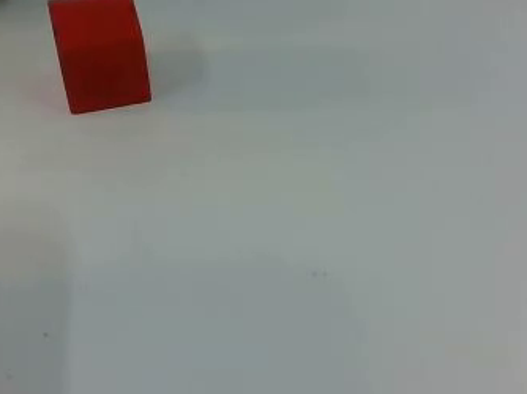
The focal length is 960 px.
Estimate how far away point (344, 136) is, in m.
0.546
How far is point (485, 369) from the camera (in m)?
0.442
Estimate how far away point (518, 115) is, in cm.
54.9
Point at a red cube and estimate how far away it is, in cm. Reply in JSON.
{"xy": [97, 27], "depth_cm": 53.5}
